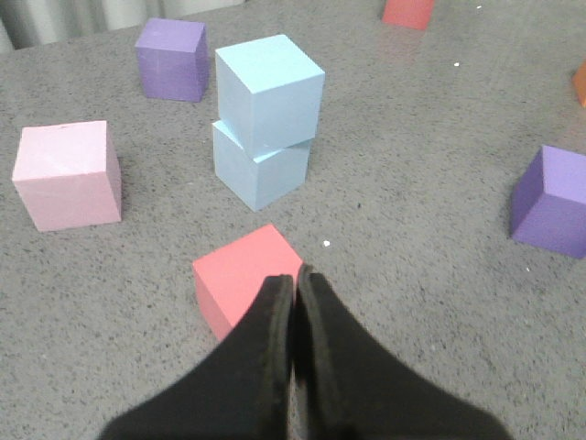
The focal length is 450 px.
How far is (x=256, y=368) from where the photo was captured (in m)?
0.07

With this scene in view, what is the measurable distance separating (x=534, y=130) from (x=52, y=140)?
1.561 ft

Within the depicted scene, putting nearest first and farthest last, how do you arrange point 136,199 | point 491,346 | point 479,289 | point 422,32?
point 491,346
point 479,289
point 136,199
point 422,32

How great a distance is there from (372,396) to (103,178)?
0.31 meters

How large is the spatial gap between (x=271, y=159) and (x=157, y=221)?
110mm

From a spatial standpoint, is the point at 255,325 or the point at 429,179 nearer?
the point at 255,325

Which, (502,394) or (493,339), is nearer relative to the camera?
(502,394)

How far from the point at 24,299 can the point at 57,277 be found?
0.03 metres

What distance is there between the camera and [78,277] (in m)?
0.34

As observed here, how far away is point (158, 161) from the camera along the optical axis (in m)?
0.42

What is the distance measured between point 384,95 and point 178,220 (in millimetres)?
285

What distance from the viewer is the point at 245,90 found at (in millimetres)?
309

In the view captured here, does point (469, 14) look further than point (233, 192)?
Yes

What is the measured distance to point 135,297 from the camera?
1.078 feet

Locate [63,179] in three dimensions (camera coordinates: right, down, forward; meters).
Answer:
(-0.166, -0.015, 0.326)

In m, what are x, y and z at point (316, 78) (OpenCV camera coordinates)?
(0.016, -0.088, 0.325)

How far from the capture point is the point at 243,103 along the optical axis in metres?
0.32

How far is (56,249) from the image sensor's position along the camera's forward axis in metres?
0.35

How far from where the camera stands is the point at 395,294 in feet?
1.14

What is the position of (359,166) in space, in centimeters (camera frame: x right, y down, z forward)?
(6.4, -3.3, 44.1)

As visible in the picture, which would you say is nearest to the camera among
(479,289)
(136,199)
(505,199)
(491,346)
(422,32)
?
(491,346)

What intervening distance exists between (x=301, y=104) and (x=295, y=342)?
248mm

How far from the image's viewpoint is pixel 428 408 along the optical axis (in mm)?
62
